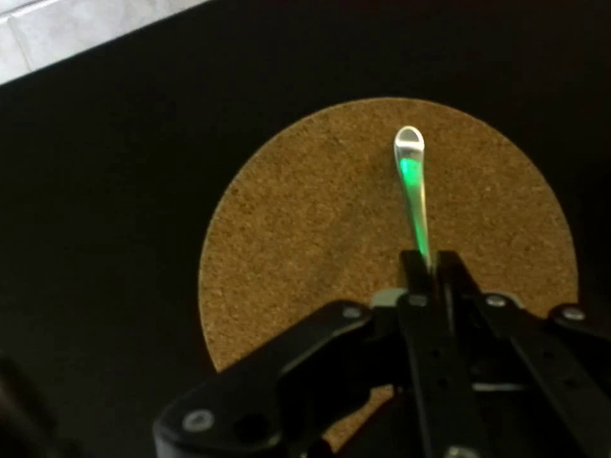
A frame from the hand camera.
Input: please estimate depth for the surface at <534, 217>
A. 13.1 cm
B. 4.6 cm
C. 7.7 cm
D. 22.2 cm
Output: D
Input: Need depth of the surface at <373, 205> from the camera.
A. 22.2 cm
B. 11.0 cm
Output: A
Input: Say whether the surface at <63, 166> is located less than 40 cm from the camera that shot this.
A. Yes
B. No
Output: A
